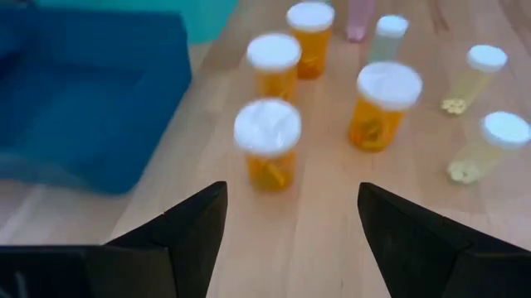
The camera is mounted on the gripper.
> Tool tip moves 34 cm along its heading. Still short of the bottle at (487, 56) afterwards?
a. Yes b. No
b
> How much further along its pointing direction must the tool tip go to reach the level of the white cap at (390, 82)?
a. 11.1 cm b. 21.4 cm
a
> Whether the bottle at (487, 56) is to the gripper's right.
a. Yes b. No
a
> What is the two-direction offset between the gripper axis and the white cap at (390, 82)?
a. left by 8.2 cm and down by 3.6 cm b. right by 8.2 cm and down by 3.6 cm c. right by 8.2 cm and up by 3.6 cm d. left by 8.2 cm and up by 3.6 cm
c
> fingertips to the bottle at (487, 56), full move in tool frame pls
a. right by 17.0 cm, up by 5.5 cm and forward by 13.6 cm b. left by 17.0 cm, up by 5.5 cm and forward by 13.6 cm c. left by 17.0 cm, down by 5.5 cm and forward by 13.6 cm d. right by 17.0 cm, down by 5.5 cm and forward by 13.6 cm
a
